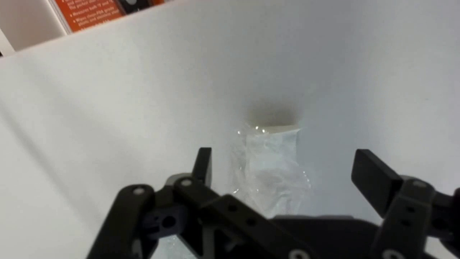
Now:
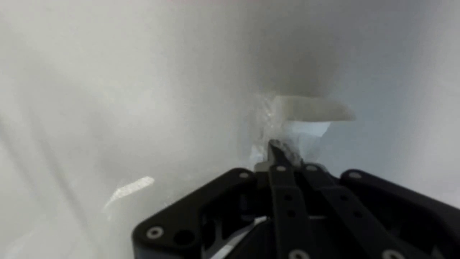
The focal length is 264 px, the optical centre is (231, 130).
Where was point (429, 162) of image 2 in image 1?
hidden
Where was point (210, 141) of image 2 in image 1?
hidden
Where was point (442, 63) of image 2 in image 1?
[415, 115]
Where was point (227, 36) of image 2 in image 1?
[243, 131]
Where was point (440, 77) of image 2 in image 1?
[417, 125]
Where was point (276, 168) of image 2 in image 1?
on the gripper
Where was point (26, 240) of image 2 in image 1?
out of view
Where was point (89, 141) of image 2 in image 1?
hidden
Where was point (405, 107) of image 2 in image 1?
[395, 151]
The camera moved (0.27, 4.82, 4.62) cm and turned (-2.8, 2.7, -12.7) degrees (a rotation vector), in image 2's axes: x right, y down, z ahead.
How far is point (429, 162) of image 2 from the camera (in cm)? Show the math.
Match in image 1: hidden, so can't triangulate
Depth ≈ 18.1 cm
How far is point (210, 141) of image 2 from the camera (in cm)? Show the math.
Match in image 1: hidden, so can't triangulate
Depth ≈ 18.8 cm
